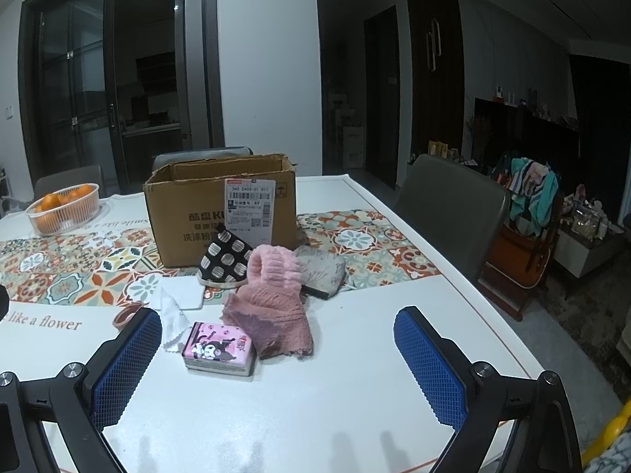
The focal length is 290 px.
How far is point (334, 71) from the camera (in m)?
3.59
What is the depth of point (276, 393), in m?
0.25
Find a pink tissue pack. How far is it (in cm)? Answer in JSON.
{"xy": [215, 348], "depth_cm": 27.0}
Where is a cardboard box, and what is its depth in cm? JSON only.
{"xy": [184, 194], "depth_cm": 40.3}
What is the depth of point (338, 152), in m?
3.69
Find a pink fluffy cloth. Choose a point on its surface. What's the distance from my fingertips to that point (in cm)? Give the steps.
Where the fingertips would meet: pixel (279, 304), depth: about 12.9 cm
Pink fluffy cloth: pixel (266, 306), depth: about 32.1 cm
Ahead = object depth - fingertip depth = 32.1 - 12.9 = 19.2 cm
Right of the fingertips: about -1.3 cm
Down from the fingertips: about 5.7 cm
Straight-line distance = sqrt(ahead^2 + right^2 + down^2) = sqrt(19.2^2 + (-1.3)^2 + 5.7^2) = 20.1 cm
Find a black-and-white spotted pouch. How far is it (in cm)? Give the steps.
Pixel: (222, 269)
Edge pixels: (214, 287), (239, 237)
Apparent span = sqrt((239 - 214)^2 + (287 - 237)^2) = 56 px
Actual span: about 8.1 cm
Depth = focal length * actual span / apparent span = 290 * 8.1 / 56 = 41.9 cm
